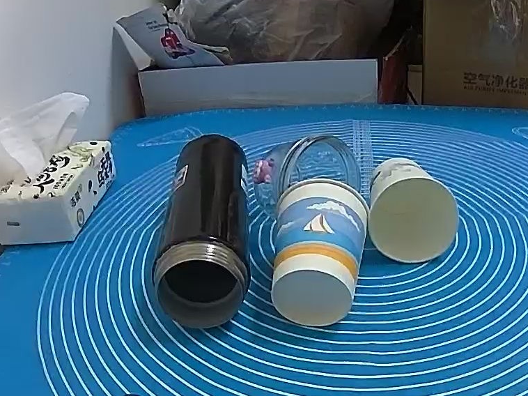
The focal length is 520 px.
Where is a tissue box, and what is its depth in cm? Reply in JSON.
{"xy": [49, 206], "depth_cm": 42.3}
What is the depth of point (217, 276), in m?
0.334
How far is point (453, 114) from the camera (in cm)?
67.8
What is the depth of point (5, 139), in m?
0.420
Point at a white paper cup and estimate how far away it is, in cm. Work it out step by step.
Location: (412, 219)
Opposite edges: (370, 208), (457, 213)
Size in pixels = sqrt((457 - 370)**2 + (213 - 208)**2) = 87 px
Actual size ~ 6.6 cm
Depth = focal length * actual size / size in pixels = 520 * 6.6 / 87 = 39.4 cm
